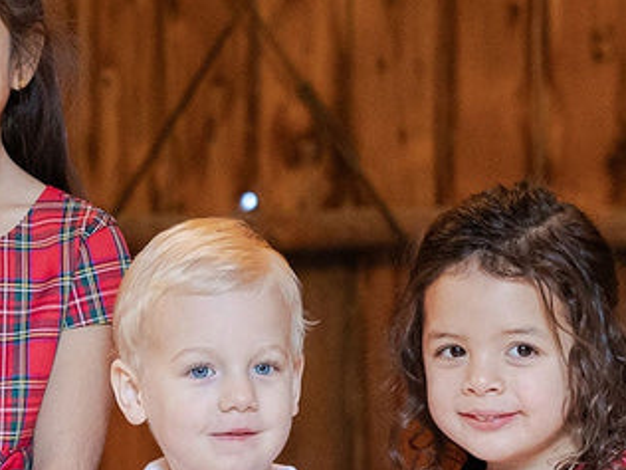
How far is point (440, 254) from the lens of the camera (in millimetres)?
1917

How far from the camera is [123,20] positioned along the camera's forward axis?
23.5 ft

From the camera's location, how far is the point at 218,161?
23.1 ft

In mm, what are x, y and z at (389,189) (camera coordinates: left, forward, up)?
(-230, 6832, 137)

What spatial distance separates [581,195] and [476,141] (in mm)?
361

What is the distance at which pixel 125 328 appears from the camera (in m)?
1.80

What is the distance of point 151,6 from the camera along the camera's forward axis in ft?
23.3

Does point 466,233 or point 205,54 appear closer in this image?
point 466,233

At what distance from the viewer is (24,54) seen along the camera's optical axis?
199 cm

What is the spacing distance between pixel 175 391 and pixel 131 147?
213 inches

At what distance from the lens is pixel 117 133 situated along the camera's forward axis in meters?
7.16

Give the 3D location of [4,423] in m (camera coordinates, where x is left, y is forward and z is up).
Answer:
(0.26, 1.92, -0.16)

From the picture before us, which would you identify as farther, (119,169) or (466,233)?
(119,169)

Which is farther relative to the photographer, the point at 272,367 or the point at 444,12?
the point at 444,12

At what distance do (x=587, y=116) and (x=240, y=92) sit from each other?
3.61 ft

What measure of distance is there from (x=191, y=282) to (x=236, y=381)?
0.08 meters

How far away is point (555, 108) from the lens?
665 cm

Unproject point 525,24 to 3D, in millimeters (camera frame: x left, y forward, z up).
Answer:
(-627, 6683, 617)

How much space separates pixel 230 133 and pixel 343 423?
96cm

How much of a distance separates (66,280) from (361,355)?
4.99 metres

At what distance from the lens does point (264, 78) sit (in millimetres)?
6961
